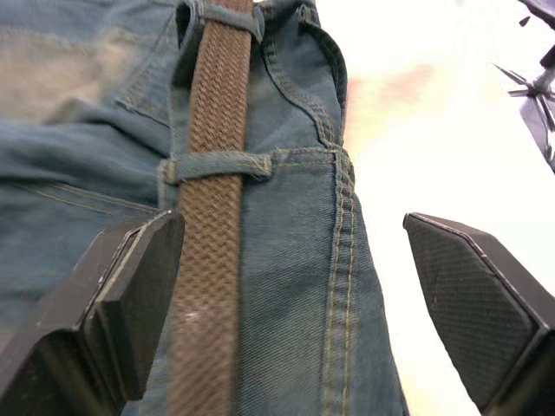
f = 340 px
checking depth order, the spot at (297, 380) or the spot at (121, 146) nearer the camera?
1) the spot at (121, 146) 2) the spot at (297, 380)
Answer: 2)
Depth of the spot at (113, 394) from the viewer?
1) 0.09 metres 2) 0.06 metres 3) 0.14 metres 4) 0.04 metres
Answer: 2)
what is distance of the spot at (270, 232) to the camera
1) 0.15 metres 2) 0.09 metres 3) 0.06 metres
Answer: 1)
